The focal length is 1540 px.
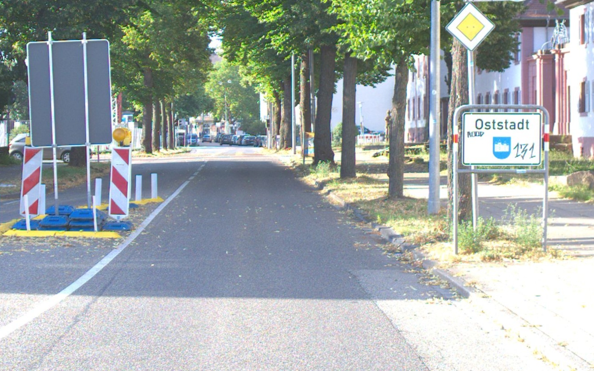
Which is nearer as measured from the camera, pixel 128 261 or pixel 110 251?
pixel 128 261

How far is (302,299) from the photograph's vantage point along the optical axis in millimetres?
14383

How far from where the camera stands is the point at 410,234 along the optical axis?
2158 cm

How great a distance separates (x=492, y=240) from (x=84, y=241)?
5563mm

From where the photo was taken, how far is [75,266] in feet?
57.0

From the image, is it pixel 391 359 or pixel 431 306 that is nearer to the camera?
pixel 391 359

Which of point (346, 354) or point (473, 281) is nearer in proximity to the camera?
point (346, 354)

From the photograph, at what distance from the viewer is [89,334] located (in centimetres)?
1188

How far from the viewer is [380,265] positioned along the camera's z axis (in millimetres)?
17877

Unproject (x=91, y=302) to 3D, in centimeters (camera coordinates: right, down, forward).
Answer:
(-185, 105, 1386)

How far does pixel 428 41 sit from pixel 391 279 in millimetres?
13467

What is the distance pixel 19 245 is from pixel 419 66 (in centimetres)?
1203

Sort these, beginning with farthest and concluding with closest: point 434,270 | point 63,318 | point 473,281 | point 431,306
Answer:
point 434,270, point 473,281, point 431,306, point 63,318

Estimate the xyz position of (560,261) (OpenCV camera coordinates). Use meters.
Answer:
(2.89, 0.83, 17.10)

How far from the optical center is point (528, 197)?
98.0 feet

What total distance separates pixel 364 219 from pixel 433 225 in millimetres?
3374

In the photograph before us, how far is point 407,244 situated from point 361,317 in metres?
7.57

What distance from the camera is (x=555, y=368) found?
10518 mm

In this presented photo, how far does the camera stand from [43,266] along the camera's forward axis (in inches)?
676

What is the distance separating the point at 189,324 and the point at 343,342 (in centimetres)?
151

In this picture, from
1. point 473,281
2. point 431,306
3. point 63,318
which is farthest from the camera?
point 473,281

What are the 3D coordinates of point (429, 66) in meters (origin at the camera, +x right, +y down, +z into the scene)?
(2.47, -2.22, 28.99)

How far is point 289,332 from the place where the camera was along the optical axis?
12.1 metres
